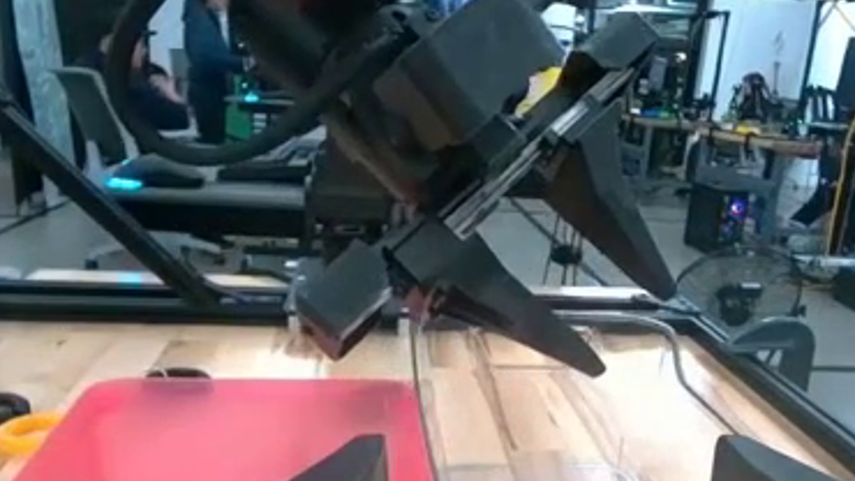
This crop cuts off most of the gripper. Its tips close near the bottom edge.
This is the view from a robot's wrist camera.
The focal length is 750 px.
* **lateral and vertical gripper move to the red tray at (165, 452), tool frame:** Left by 20.1 cm / down by 16.3 cm
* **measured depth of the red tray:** 44.4 cm
